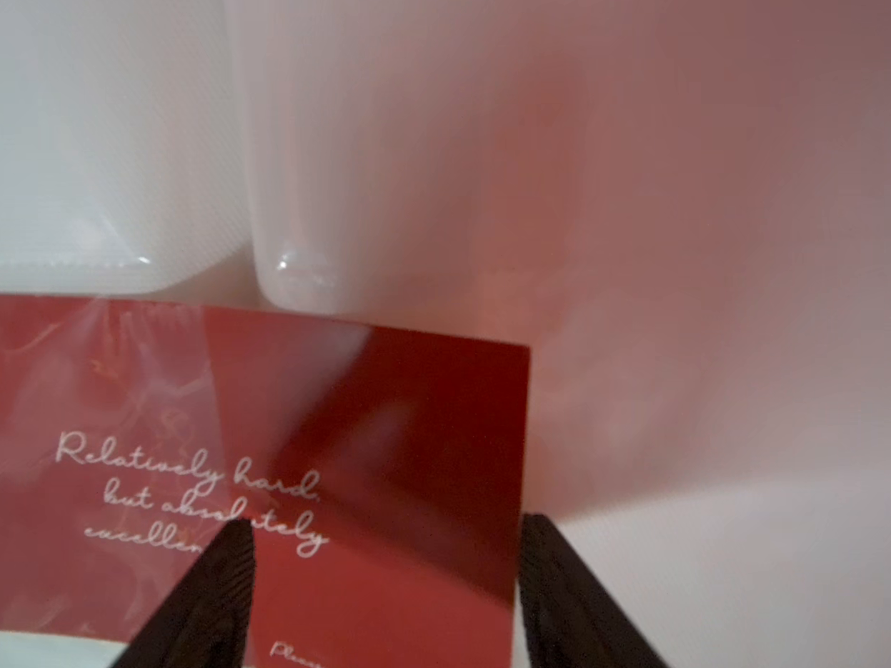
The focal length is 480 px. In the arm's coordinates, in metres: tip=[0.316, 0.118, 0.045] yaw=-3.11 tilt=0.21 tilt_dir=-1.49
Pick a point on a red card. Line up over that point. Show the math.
Red card: pixel (111, 422)
Spot straight below the gripper: (393, 523)
Gap right in the image ≈ -0.064 m
Gap up in the image ≈ 0.015 m
Image right, in the arm's axes = (cos(yaw), sin(yaw)) = (cos(-3.11), sin(-3.11)) = (-1.000, -0.032)
Image up, in the arm's axes = (-sin(yaw), cos(yaw)) = (0.032, -1.000)
Move = gap right × image right + gap up × image up = -0.064 × (-1.000, -0.032) + 0.015 × (0.032, -1.000) = (0.064, -0.013) m
Goal = tip + move = (0.316, 0.118) + (0.064, -0.013) = (0.380, 0.105) m
Distance to move = √(0.064² + (-0.013)²) = 0.065 m
Lined up before the move (within 0.02 m)? 0.065 ≥ 0.02, so no
